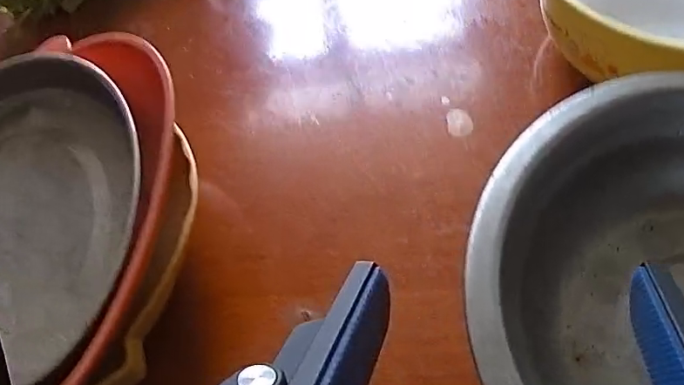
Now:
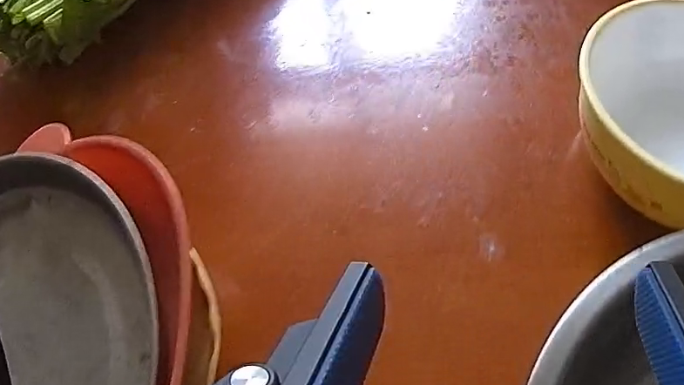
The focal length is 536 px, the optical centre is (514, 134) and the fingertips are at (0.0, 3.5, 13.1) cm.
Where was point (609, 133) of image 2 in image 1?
[564, 3]
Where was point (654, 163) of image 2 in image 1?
[606, 22]
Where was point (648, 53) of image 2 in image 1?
out of view
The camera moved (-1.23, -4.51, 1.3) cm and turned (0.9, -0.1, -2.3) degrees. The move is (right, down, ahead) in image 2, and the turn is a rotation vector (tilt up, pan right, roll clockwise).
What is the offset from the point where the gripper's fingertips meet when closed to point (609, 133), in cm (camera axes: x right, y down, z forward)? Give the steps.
Same point in image 1: (564, 3)
Lens distortion: small
Corrected for the turn = (564, 3) rotated by (-0.9, 0.1, 2.3) degrees = (570, 14)
Disparity in y = 14 − 133 = -119 px
Pixels from centre = 14 − 134 = -120 px
Depth = (focal length × move down − pixels from centre × move ahead) ÷ disparity = (536 × (-4.51) − (-120) × 1.3) ÷ (-119) = (-2417.36 − (-156)) ÷ (-119) = -2261.36 ÷ (-119) = 19.0 cm
Right of the camera = (x − centre x) × depth ÷ focal length = (609 − 514) × 19.0 ÷ 536 = 3.4 cm
Down from the camera = (y − centre y) × depth ÷ focal length = (133 − 134) × 19.0 ÷ 536 = 0.0 cm
Offset = (right, down, depth) − fingertips = (3.4, 0.0, 19.0) − (0.0, 3.5, 13.1) = (3.4, -3.5, 5.9) cm
Between the fingers? no
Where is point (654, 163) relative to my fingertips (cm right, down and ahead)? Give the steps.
Same point in image 1: (606, 22)
Lens distortion: small
Corrected for the turn = (606, 22) rotated by (-0.9, 0.1, 2.3) degrees = (611, 35)
Disparity in y = 35 − 163 = -128 px
Pixels from centre = 35 − 134 = -99 px
Depth = (focal length × move down − pixels from centre × move ahead) ÷ disparity = (536 × (-4.51) − (-99) × 1.3) ÷ (-128) = (-2417.36 − (-128.7)) ÷ (-128) = -2288.66 ÷ (-128) = 17.9 cm
Right of the camera = (x − centre x) × depth ÷ focal length = (654 − 514) × 17.9 ÷ 536 = 4.7 cm
Down from the camera = (y − centre y) × depth ÷ focal length = (163 − 134) × 17.9 ÷ 536 = 1.0 cm
Offset = (right, down, depth) − fingertips = (4.7, 1.0, 17.9) − (0.0, 3.5, 13.1) = (4.7, -2.5, 4.8) cm
Between the fingers? no
